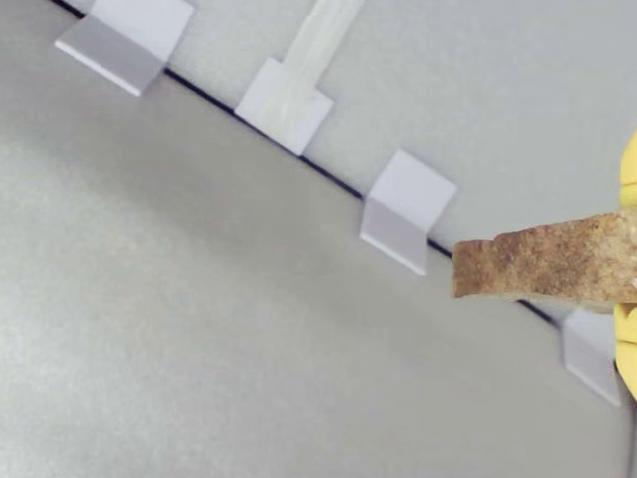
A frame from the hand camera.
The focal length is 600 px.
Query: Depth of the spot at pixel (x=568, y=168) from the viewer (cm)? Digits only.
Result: 60.7
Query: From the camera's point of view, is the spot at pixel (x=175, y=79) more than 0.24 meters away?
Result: yes
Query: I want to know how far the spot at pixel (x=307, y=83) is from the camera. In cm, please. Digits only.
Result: 54.2
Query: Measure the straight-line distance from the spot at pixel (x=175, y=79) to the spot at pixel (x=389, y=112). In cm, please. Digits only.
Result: 19.6
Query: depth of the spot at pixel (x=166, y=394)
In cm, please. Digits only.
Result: 41.1
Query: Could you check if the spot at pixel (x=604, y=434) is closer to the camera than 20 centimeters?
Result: no
